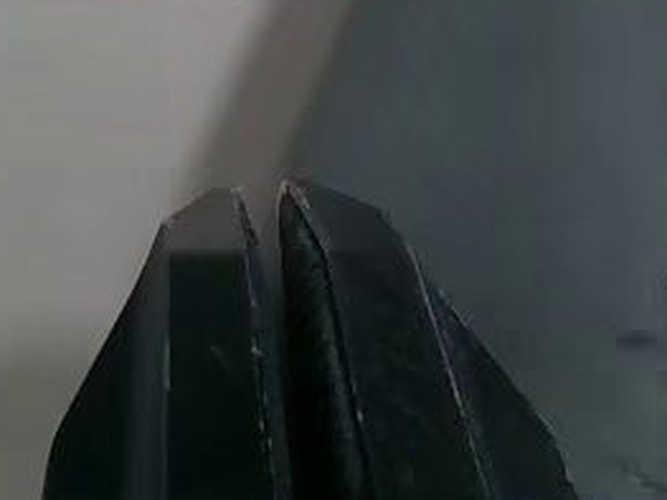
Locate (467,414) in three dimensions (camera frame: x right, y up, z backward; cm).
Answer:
(0.8, -1.0, -6.8)

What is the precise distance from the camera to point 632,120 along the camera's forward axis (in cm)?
11.0

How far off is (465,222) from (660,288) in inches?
0.75

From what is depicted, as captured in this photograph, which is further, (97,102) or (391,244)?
(97,102)

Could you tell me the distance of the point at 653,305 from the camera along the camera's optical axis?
4.03 inches

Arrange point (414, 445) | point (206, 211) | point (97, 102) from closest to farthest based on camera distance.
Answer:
point (414, 445) < point (206, 211) < point (97, 102)

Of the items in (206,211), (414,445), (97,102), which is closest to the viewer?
(414,445)

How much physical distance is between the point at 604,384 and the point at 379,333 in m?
0.036

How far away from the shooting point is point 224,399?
0.215ft

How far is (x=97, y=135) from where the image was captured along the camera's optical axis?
12.7 centimetres

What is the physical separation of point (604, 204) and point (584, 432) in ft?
0.078

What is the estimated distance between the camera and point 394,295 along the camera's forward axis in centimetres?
7.4

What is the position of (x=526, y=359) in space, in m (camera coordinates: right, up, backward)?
(0.017, -0.010, -0.099)

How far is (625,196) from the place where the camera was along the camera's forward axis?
10.7 cm

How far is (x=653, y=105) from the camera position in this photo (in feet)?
0.364

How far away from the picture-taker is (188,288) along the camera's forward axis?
0.073 metres

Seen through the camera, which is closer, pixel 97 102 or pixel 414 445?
pixel 414 445

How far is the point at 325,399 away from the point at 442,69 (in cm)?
5.4

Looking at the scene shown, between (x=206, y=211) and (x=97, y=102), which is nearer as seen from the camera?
(x=206, y=211)

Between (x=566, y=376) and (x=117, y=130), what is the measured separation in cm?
6.3

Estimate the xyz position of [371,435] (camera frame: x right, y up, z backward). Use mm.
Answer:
(2, -11, -64)

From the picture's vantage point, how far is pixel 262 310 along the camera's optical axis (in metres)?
0.072
